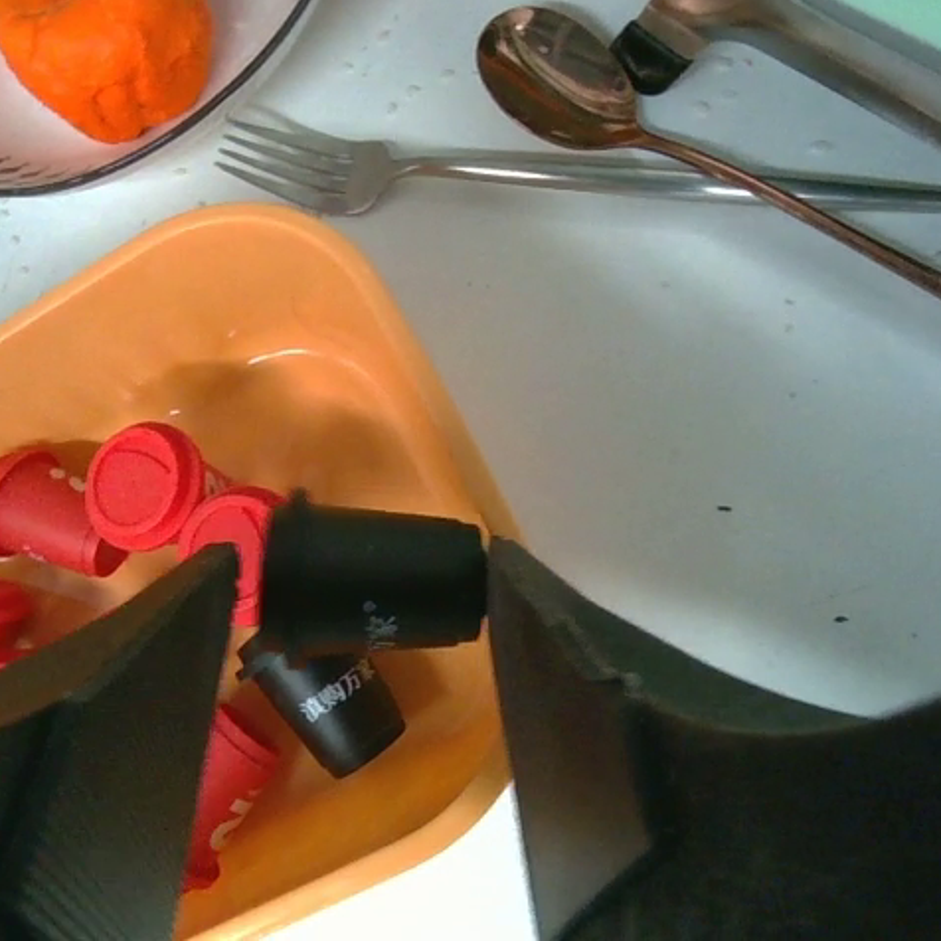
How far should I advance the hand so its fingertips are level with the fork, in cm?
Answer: Approximately 16.2 centimeters
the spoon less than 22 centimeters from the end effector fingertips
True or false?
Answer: True
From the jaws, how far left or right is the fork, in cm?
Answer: 0.5 centimeters to the left
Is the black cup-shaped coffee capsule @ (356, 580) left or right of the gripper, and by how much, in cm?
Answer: 0.5 centimeters to the right
